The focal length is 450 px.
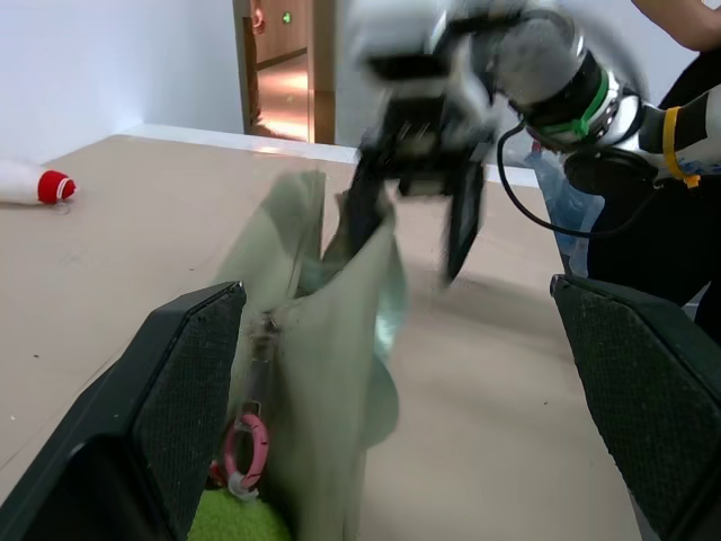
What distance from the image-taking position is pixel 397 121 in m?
0.256

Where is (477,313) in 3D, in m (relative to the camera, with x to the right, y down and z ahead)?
(0.106, 0.044, 0.423)

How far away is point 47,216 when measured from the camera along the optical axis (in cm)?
54.4

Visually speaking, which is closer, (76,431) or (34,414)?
(76,431)

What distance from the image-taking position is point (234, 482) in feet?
0.497

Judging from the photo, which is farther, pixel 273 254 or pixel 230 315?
pixel 273 254

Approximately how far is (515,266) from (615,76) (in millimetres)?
232

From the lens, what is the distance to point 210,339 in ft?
0.271

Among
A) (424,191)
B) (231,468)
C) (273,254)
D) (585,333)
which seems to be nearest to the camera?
(585,333)

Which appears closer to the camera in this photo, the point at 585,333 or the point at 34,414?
the point at 585,333

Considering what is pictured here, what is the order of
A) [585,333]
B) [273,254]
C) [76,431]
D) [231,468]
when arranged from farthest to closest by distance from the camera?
[273,254], [231,468], [585,333], [76,431]

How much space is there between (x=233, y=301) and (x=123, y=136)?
892 millimetres

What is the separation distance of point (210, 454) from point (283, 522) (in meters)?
0.102

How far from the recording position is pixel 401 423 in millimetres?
313

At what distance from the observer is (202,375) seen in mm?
77

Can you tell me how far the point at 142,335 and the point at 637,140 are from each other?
38.2cm

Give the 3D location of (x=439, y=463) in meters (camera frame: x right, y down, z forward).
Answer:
(0.048, 0.128, 0.288)

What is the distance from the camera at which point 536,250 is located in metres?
0.547

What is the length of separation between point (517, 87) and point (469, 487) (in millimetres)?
265

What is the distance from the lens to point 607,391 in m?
0.080

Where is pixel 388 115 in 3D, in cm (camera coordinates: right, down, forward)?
(1.3, -8.8, 25.7)

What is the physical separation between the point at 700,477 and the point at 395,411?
27.3cm

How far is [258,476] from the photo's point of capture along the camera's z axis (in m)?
0.155
